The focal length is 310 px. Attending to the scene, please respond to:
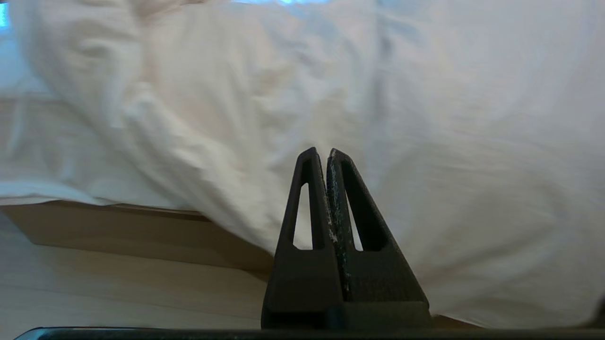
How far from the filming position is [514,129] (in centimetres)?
33.6

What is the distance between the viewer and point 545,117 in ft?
1.111

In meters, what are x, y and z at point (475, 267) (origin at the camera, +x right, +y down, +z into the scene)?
(0.223, 0.124, 0.393)

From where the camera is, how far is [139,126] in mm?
381

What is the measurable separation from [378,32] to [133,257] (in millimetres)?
858

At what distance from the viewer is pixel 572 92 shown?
346mm

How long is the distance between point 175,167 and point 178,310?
20.70 inches

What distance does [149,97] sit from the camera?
0.381m

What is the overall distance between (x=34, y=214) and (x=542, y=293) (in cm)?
111.2

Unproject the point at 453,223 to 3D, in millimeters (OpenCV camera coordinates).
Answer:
(178, 62, 362)

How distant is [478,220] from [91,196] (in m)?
0.658

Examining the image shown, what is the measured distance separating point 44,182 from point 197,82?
434 millimetres

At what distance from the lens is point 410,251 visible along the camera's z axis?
37.2 centimetres

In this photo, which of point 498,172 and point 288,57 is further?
point 288,57

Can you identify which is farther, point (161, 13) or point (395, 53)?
point (161, 13)

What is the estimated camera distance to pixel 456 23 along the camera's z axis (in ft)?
1.321

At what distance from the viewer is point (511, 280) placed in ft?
1.317

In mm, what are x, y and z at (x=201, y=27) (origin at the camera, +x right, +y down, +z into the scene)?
(-176, -248, 522)

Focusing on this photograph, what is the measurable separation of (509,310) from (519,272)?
0.314 feet

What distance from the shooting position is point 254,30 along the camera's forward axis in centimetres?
51.5

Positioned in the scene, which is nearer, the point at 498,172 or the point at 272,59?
the point at 498,172
